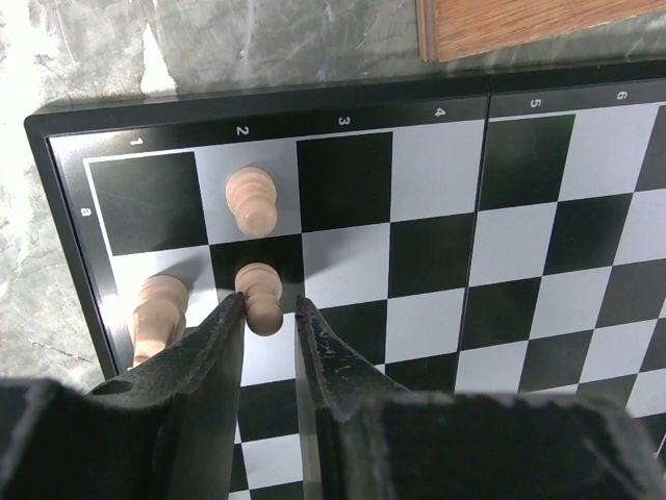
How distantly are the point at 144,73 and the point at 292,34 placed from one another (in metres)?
0.048

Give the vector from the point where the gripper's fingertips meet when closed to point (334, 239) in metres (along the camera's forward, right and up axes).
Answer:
(0.010, 0.021, 0.022)

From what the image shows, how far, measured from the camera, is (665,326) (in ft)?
0.715

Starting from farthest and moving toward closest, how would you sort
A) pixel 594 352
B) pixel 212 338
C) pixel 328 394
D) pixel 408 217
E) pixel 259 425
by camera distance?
pixel 594 352
pixel 259 425
pixel 408 217
pixel 212 338
pixel 328 394

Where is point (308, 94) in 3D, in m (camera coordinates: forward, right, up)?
(0.136, -0.008, 0.047)

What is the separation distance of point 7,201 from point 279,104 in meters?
0.097

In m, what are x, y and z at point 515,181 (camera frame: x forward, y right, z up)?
(0.165, 0.064, 0.024)

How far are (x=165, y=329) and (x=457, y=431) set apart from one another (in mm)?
108

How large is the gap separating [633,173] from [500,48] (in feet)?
0.229

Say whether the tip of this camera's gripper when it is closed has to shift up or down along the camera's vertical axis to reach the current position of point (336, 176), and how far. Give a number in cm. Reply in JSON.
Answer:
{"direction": "up", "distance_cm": 4.2}

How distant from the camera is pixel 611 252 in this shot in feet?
0.625

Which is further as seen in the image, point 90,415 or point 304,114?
point 304,114

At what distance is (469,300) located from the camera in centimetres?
18.4

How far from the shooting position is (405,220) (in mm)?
161

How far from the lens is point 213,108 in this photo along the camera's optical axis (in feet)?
0.428

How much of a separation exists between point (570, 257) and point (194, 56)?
0.159 metres

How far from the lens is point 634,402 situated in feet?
0.780

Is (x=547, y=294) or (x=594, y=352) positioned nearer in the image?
(x=547, y=294)

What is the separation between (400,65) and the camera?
0.153m

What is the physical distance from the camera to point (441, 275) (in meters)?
0.176

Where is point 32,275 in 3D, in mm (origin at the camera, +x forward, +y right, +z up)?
(153, -110, -9)

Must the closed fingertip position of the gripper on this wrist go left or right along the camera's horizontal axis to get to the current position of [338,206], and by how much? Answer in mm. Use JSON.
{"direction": "right", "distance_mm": 22}

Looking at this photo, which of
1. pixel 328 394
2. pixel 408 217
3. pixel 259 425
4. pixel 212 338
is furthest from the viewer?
pixel 259 425

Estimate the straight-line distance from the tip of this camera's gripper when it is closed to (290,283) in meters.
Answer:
0.016

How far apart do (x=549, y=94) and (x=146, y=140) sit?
13.0 centimetres

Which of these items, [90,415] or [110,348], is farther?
[110,348]

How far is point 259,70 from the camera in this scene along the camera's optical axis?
0.143 meters
